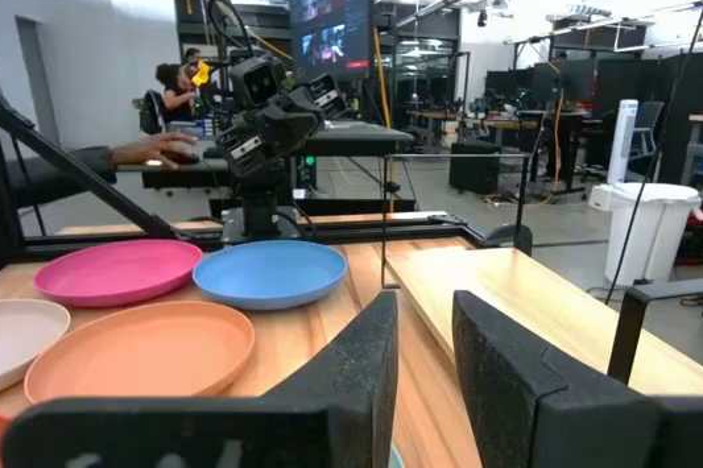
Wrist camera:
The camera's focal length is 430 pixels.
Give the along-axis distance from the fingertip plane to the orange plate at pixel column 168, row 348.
about 0.269 m
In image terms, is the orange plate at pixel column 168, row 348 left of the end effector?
yes
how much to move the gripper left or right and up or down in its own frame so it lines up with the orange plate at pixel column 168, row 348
0.238 m to the left / 0.208 m down
